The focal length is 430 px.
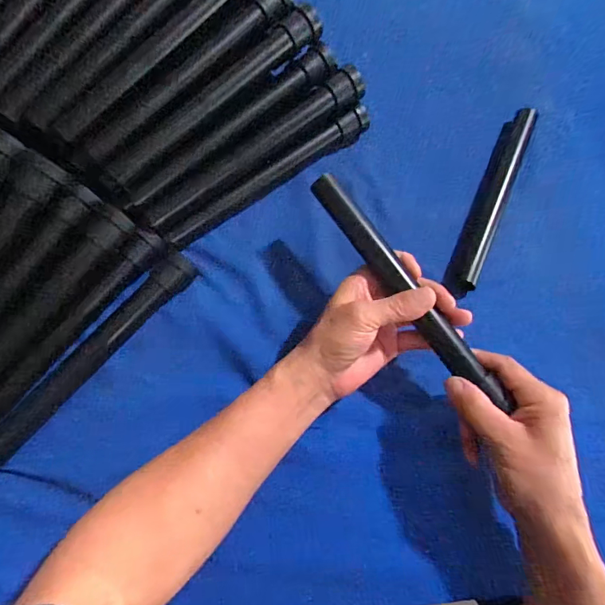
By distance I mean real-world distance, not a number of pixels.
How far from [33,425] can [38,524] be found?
7.9cm

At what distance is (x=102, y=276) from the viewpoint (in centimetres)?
38.2

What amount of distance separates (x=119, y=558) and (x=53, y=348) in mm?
184

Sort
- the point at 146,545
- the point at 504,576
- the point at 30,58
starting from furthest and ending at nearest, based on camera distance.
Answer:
the point at 30,58, the point at 504,576, the point at 146,545

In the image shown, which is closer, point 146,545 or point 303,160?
point 146,545

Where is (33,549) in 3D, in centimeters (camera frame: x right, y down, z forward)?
(-21.3, 19.6, 33.7)

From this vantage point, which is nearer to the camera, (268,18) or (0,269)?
(0,269)

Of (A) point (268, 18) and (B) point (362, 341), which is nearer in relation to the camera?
(B) point (362, 341)

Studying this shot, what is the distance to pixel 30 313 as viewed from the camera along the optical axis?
366 millimetres

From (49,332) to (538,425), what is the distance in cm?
40.2

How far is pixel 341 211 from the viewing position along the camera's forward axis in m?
0.37

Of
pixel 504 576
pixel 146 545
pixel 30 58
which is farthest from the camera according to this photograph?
pixel 30 58

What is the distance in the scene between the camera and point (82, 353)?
37.8 centimetres

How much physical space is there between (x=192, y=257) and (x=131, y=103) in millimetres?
150

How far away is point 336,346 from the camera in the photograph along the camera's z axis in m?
0.34

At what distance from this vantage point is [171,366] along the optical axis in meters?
0.39

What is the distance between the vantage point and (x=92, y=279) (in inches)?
14.95

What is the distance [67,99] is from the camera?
383mm

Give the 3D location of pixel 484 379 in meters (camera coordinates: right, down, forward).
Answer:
(0.145, 0.061, 0.338)

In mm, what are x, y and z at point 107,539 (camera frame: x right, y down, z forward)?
(-133, 161, 289)

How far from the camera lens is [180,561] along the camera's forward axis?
0.31 m

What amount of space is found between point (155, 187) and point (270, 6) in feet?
0.66

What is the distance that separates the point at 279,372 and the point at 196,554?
14.9cm
